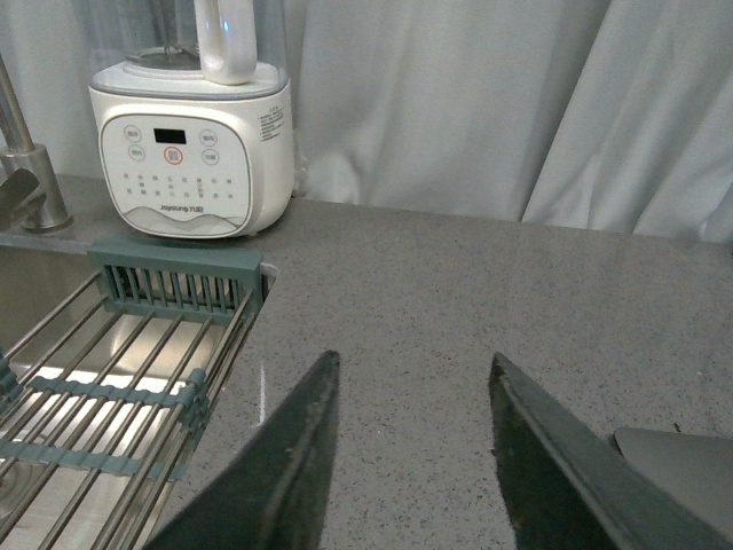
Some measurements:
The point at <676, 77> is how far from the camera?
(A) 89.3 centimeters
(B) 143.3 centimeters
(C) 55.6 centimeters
(C) 55.6 centimeters

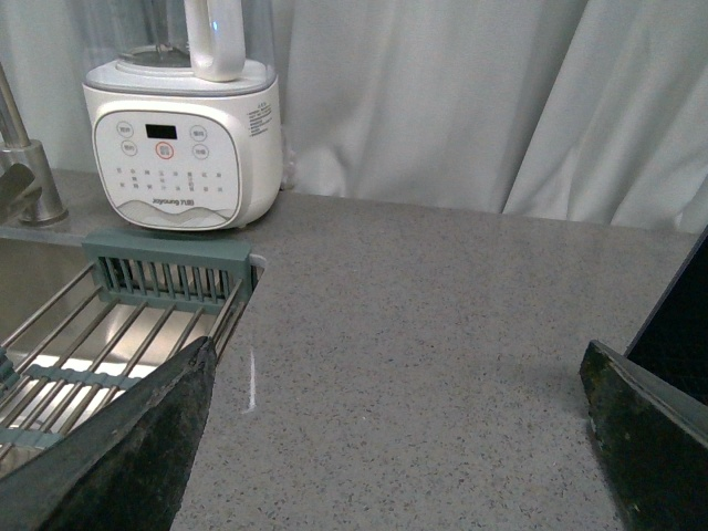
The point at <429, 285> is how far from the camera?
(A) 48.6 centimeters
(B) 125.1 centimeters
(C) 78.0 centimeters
(A) 48.6 centimeters

